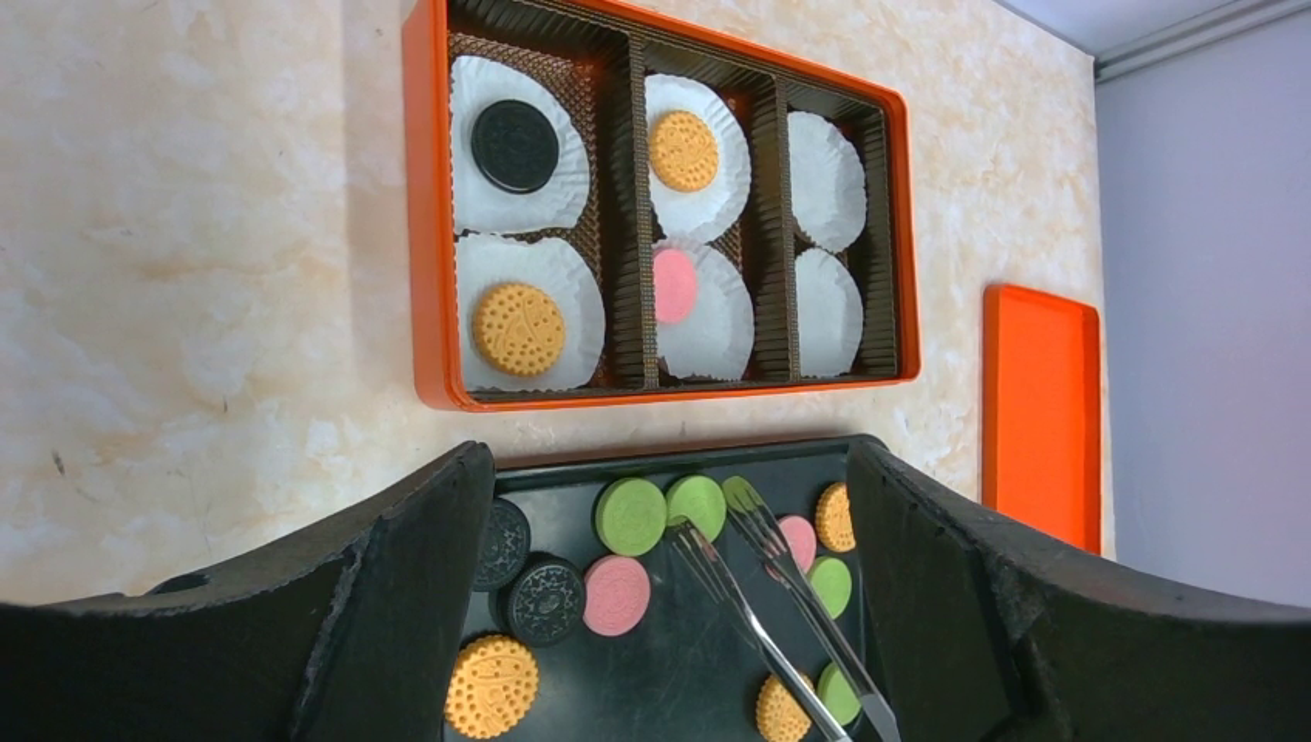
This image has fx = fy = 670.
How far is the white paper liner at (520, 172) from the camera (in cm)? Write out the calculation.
True size ≈ 8.5 cm
Opposite edges: (520, 73), (520, 232)
Size in the image = 232 − 73 = 159 px
Distance from the camera = focal length × true size ÷ size in the image = 670 × 8.5 ÷ 159 = 35.8 cm
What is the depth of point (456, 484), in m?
0.125
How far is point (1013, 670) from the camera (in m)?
0.078
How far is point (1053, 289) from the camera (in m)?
0.690
